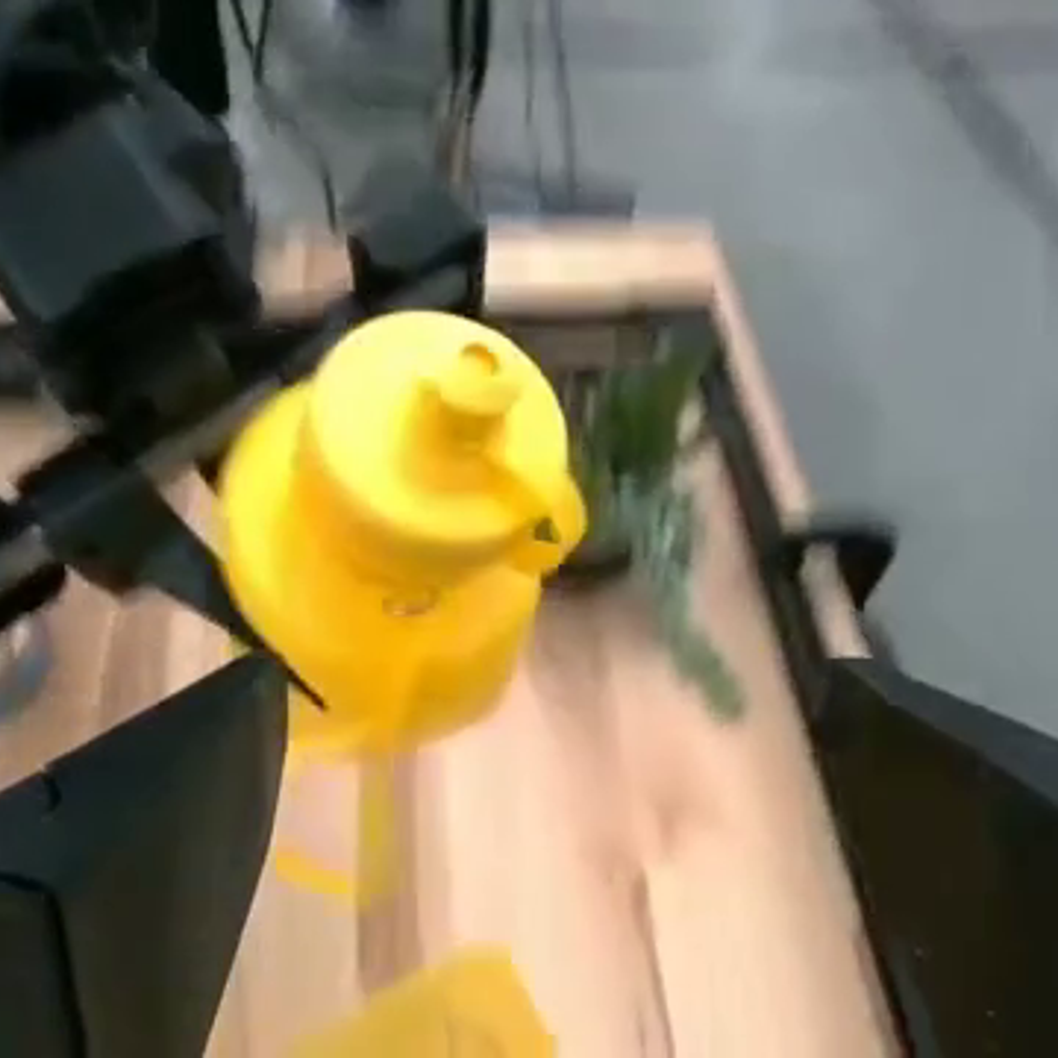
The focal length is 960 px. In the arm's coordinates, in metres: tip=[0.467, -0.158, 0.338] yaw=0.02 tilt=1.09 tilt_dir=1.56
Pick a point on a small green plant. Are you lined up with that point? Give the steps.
Small green plant: at (656, 483)
Going straight down, the gripper lands: below the image
Error right in the image ≈ 0.102 m
Error up in the image ≈ 0.284 m
Image right, in the arm's axes = (cos(yaw), sin(yaw)) = (cos(0.02), sin(0.02)) = (1.000, 0.020)
Image up, in the arm's axes = (-sin(yaw), cos(yaw)) = (-0.020, 1.000)
Move = error right * image right + error up * image up = 0.102 * (1.000, 0.020) + 0.284 * (-0.020, 1.000) = (0.096, 0.286) m
New position = tip + move = (0.467, -0.158) + (0.096, 0.286) = (0.563, 0.128) m
Length of the move = sqrt(0.096^2 + 0.286^2) = 0.302 m
Lined up (within 0.02 m)? 0.302 >= 0.02, so no
